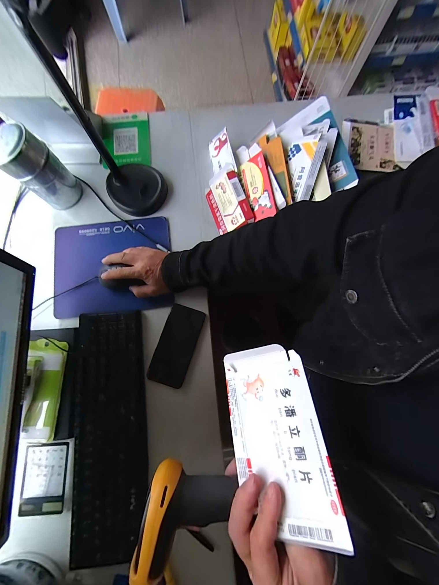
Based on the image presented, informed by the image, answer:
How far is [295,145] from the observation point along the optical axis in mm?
452

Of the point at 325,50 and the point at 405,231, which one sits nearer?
the point at 405,231

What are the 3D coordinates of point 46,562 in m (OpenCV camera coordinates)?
(-0.295, 0.463, 0.381)

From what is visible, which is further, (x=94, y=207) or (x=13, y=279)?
(x=94, y=207)

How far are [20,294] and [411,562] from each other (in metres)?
0.612

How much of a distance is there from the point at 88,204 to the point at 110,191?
0.239 ft

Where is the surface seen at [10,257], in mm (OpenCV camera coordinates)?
(-347, -57, 369)

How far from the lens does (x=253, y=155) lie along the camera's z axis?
481 mm

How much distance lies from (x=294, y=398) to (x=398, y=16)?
1.905 metres

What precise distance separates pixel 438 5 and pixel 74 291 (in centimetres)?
203.2

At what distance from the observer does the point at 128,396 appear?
0.427m

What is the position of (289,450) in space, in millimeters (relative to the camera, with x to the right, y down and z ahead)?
(68, 151, 214)

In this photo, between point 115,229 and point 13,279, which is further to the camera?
point 115,229

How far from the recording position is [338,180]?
1.466 feet

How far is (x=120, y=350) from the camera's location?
17.40 inches

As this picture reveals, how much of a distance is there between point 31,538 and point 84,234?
57.7 cm

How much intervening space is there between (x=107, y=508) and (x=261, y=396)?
1.243 ft

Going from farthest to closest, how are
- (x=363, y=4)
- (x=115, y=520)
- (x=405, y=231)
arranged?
(x=363, y=4) → (x=115, y=520) → (x=405, y=231)

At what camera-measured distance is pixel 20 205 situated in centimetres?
52.1

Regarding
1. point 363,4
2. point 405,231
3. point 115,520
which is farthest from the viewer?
point 363,4

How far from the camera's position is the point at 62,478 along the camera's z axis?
40.7cm

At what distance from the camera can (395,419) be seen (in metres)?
0.236

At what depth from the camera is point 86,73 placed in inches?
65.34
